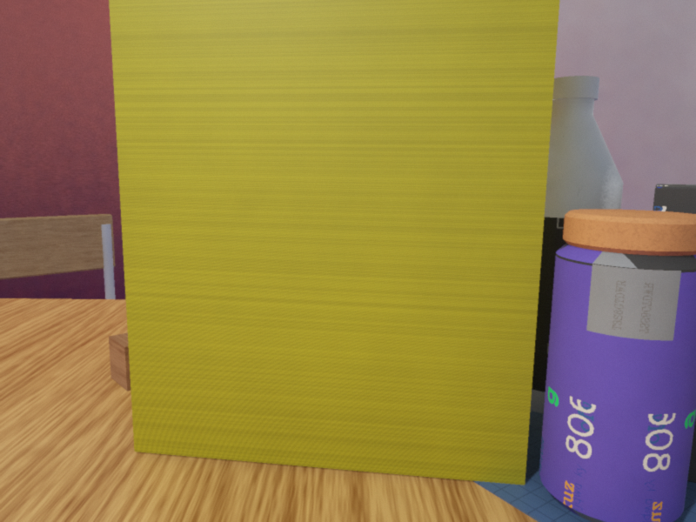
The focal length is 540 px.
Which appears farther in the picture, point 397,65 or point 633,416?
point 397,65

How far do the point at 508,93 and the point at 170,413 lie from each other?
0.239 meters

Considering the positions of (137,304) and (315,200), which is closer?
(315,200)

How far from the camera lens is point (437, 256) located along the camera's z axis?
0.265 m

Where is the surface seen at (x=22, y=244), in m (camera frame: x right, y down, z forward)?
(-0.910, -0.047, 1.519)

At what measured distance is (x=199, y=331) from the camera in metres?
0.288

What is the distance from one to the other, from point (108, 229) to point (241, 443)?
1.530 m

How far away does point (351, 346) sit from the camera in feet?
0.913

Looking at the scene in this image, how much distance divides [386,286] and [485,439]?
0.093 m

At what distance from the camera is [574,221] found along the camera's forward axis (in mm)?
242

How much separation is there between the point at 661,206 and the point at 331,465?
8.48 inches

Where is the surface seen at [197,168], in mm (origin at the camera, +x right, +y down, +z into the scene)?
(-76, -47, 274)

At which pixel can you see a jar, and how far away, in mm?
(621, 365), 228 mm

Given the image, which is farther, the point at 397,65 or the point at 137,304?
the point at 137,304

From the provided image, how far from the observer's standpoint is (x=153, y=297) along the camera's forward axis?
28.9 cm

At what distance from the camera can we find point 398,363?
27.6 cm

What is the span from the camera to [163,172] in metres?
0.277

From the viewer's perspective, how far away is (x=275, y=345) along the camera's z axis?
0.931 feet
